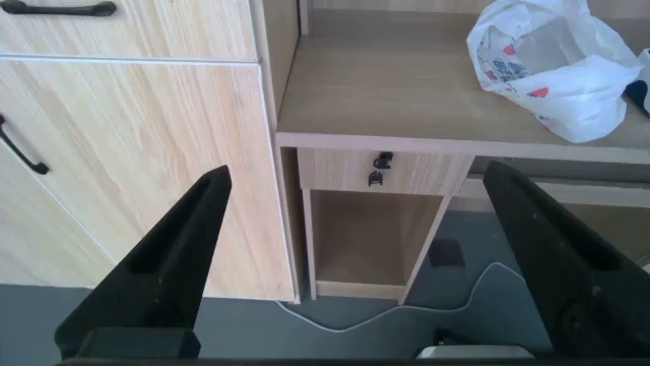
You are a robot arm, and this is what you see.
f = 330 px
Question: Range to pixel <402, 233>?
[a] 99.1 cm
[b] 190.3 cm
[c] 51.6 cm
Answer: a

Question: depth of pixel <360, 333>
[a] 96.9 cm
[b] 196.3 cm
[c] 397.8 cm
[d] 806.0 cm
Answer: a

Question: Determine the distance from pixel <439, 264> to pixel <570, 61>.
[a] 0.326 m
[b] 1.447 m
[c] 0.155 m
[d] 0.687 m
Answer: d

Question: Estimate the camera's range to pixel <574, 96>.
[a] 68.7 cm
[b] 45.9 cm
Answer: b

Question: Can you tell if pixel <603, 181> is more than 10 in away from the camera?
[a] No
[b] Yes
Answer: b

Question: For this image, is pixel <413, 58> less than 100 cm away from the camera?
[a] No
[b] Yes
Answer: b

